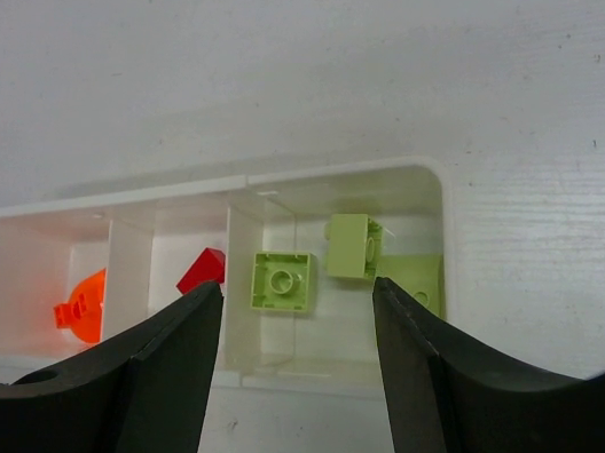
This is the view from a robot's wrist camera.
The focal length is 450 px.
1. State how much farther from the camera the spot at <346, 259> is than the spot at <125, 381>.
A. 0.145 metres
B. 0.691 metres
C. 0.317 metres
A.
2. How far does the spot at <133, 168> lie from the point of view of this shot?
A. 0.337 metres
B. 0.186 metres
A.
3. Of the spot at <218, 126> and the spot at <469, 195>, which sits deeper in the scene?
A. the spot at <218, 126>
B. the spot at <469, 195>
A.
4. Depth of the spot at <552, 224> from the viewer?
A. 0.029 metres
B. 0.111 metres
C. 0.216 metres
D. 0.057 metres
C.
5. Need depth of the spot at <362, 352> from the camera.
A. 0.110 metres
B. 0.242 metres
B.
